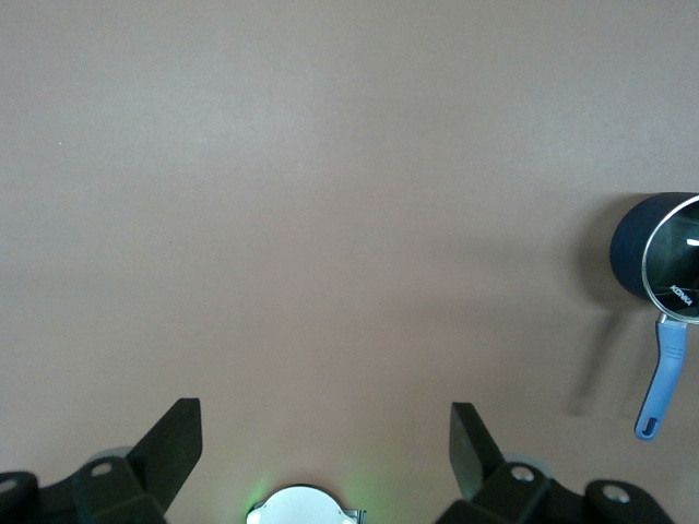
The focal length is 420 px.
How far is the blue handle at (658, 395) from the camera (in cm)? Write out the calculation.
True size ≈ 16.5 cm
Edge pixels: (650, 439), (674, 321)
Size in the image = √((674 - 650)² + (439 - 321)²) = 120 px
Depth = focal length × true size / size in the image = 420 × 16.5 / 120 = 57.8 cm
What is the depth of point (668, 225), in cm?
58.5
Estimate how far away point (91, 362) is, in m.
0.675
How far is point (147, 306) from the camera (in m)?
0.652
